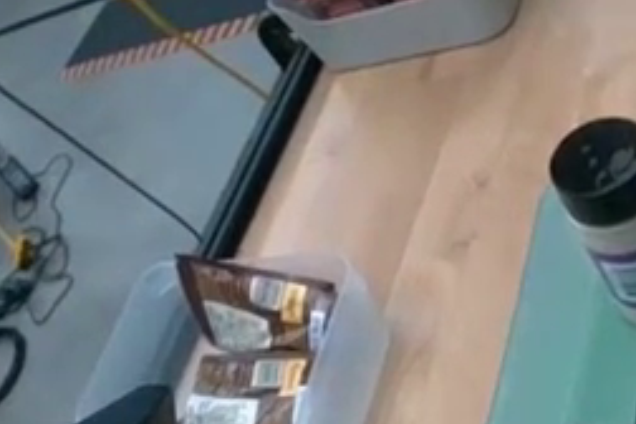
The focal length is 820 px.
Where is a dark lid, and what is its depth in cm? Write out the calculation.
Location: (606, 170)
Edges: (583, 125), (630, 217)
Apparent size = sqrt((630 - 583)^2 + (217 - 125)^2) = 103 px
Real size: about 4.6 cm
Distance from the camera = focal length * real size / apparent size = 820 * 4.6 / 103 = 36.6 cm
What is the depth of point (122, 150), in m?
2.765
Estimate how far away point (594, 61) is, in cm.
54.7
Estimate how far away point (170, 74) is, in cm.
288.9
